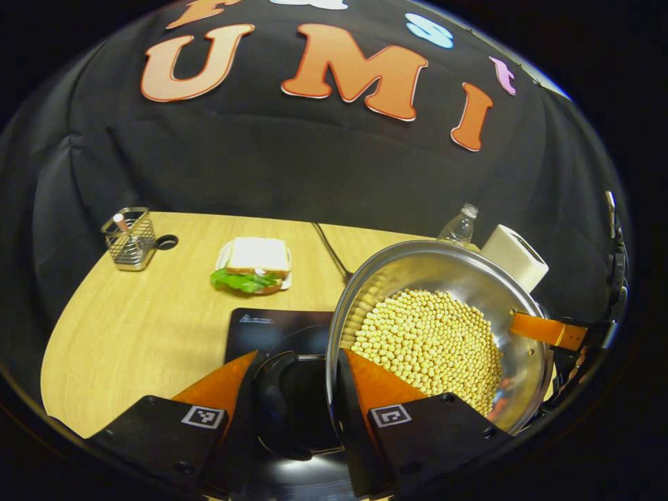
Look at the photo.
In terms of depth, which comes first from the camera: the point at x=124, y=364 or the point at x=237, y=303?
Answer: point at x=124, y=364
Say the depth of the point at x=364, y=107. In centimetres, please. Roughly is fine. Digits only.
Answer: 49
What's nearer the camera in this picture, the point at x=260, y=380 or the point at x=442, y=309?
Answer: point at x=260, y=380
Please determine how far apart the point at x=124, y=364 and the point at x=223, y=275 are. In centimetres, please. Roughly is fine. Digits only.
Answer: 26
